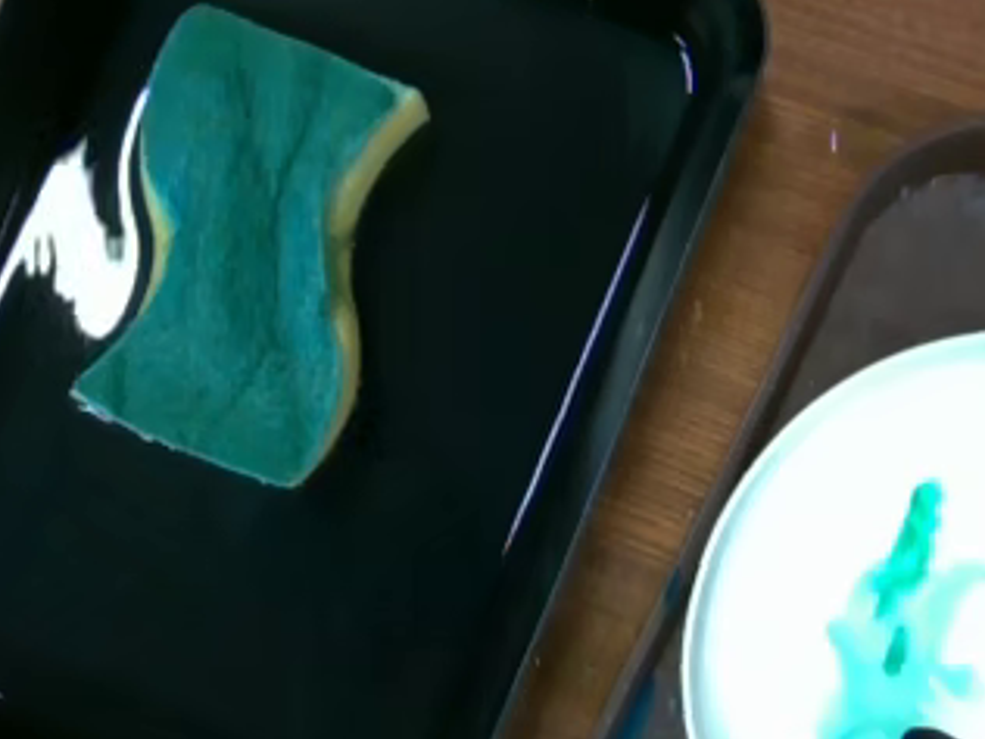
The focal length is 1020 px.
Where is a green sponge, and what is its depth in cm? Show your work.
Position in the image: (244, 241)
Endpoints: (195, 458), (303, 41)
Apparent size = √((303 − 195)² + (458 − 41)²) = 431 px
Real size ≈ 11.1 cm
Distance = focal length × real size / apparent size = 1020 × 11.1 / 431 = 26.3 cm
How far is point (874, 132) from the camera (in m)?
0.29
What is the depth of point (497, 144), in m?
0.29
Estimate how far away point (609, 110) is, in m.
0.29
